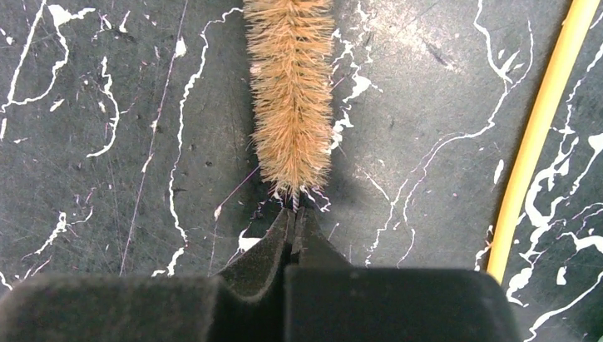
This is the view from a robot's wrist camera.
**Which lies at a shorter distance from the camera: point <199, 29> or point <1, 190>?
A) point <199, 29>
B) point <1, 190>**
A

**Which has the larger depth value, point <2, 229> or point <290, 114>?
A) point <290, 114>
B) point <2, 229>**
B

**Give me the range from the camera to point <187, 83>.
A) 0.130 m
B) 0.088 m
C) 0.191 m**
A

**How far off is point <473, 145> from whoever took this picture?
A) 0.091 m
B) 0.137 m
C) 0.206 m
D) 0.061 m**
B

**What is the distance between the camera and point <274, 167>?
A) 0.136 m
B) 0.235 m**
A

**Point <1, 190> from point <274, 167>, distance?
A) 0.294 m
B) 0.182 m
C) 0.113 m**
C

